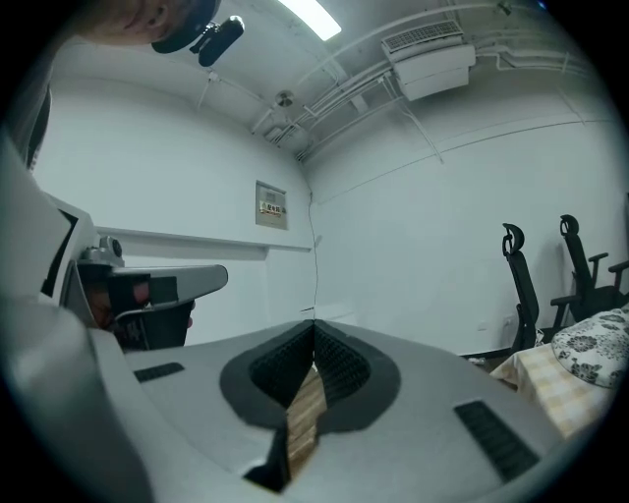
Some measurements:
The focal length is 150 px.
- quick q: the point at [297, 211] under 1 meter from the cam? Yes or no?
- No.
- quick q: the point at [201, 271] under 0.19 meters from the cam? Yes or no?
- Yes.
- quick q: the point at [354, 144] under 1.2 meters from the cam? Yes or no?
- No.
